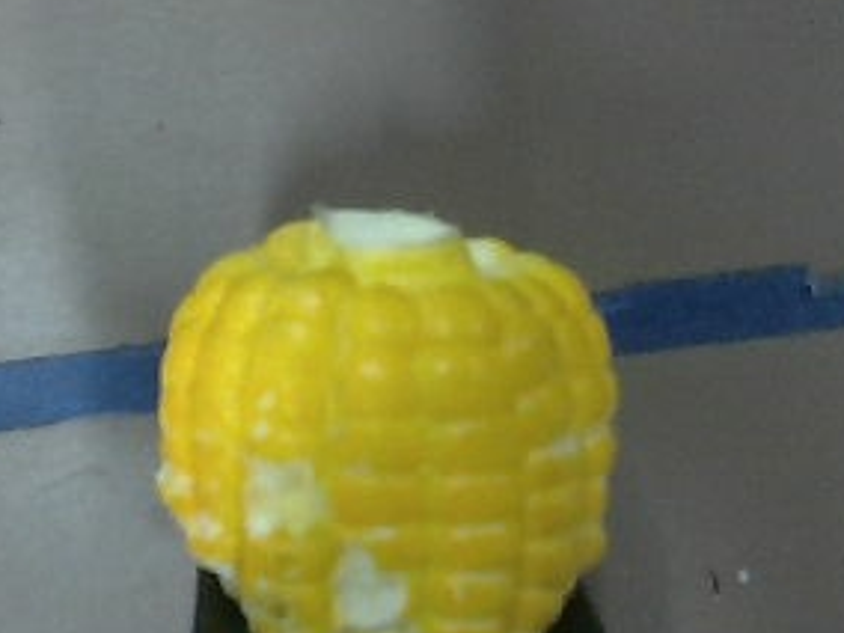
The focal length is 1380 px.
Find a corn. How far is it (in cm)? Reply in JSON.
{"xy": [390, 387], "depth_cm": 13.3}
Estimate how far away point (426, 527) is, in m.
0.133
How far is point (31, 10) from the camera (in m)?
0.193
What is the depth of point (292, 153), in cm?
19.4
